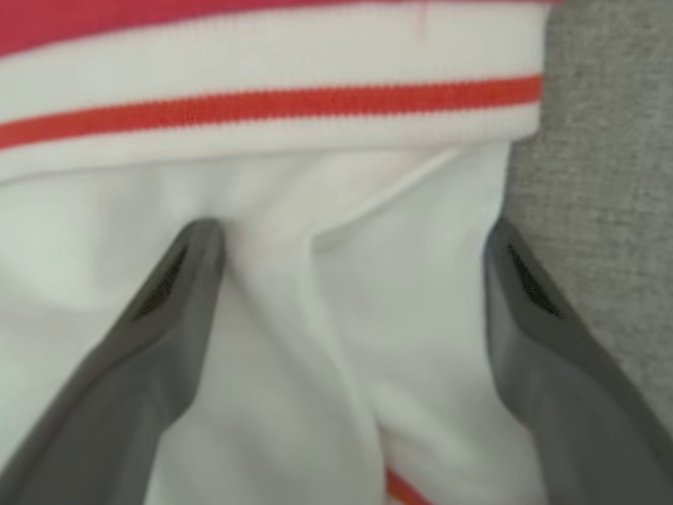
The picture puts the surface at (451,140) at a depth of 91 mm.
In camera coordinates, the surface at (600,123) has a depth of 84 mm.
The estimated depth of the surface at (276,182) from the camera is 100 mm.
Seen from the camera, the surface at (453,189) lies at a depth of 95 mm.
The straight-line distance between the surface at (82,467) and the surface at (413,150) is 61 mm.
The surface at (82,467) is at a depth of 68 mm.
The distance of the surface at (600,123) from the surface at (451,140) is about 20 mm.
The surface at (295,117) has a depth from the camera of 93 mm.
